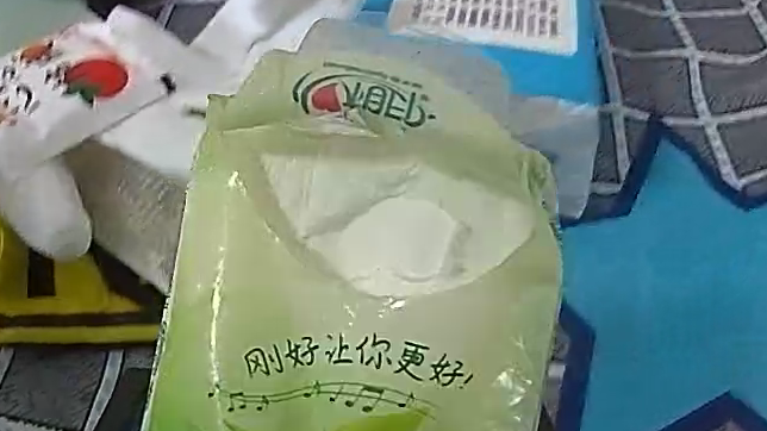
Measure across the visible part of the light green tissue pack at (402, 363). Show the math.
True span: about 5.0 cm
Edge pixels: (165, 322), (539, 387)
Apparent span = sqrt((539 - 165)^2 + (387 - 322)^2) = 380 px
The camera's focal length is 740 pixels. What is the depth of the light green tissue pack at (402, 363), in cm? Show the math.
Depth = focal length * true span / apparent span = 740 * 5.0 / 380 = 9.7 cm
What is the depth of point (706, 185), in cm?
24.8
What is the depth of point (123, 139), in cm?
20.7
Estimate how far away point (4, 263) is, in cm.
22.7
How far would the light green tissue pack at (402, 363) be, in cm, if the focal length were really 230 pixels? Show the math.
Depth = focal length * true span / apparent span = 230 * 5.0 / 380 = 3.0 cm
